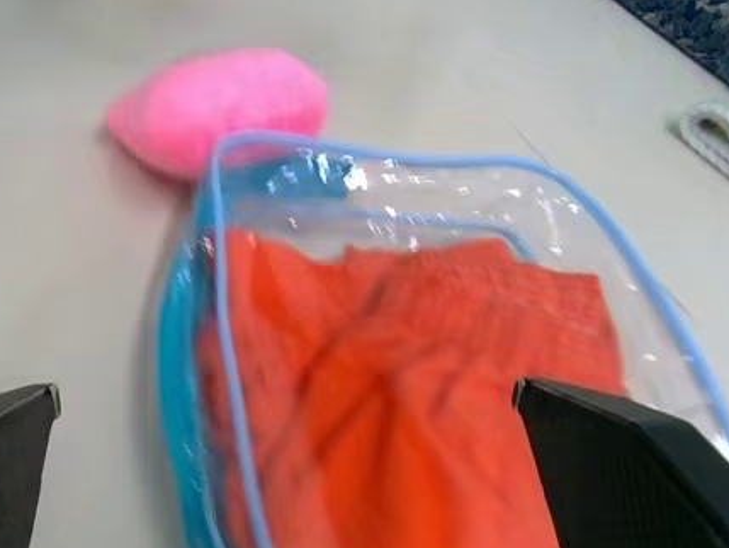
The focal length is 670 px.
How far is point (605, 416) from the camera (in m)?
0.078
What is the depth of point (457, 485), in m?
0.206
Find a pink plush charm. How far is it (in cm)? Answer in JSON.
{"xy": [172, 121], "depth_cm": 28.1}
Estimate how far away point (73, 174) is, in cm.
30.4
